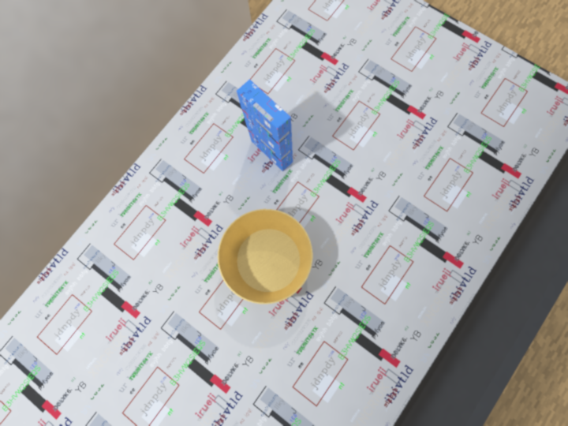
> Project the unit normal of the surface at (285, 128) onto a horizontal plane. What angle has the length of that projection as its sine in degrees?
90°
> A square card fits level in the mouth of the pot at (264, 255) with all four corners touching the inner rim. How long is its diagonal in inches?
6.3 in
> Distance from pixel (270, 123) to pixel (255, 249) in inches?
10.3 in
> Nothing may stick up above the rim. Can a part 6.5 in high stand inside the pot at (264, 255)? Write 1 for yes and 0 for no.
0
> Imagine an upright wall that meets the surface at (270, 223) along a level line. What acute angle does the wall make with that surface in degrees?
17°
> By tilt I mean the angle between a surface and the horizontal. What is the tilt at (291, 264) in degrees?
0°
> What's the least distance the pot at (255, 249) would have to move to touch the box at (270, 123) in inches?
4.0 in
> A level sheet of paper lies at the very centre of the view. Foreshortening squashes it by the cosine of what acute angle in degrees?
13°
